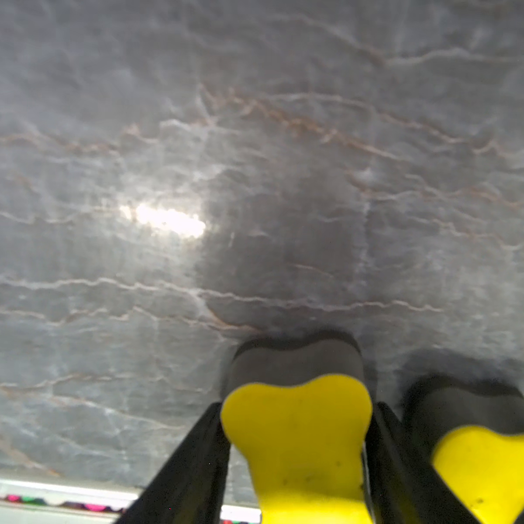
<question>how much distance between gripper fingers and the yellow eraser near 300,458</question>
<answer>17 mm.</answer>
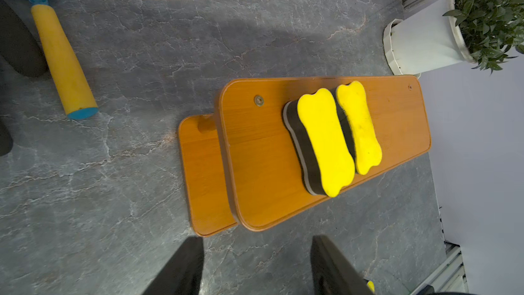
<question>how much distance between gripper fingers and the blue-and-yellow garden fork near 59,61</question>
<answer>229 mm.</answer>
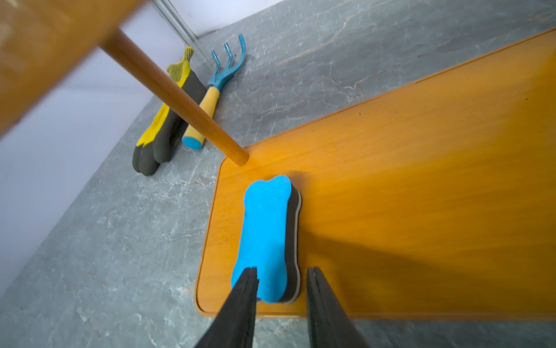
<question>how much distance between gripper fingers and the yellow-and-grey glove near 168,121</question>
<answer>277 mm.</answer>
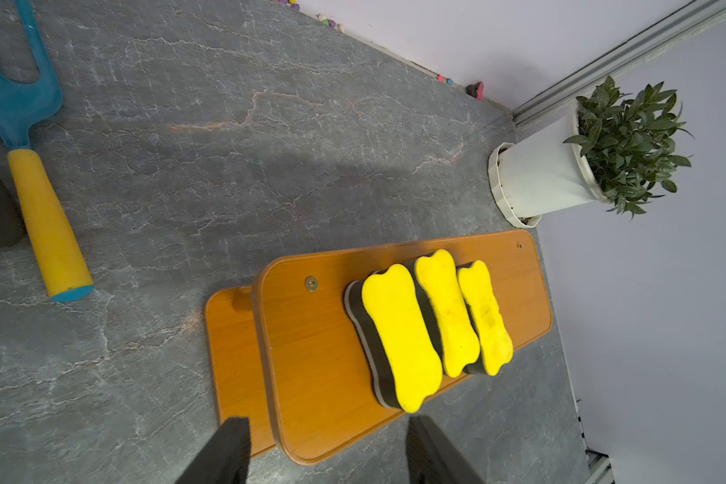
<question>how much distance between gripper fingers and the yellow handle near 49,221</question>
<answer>229 mm.</answer>
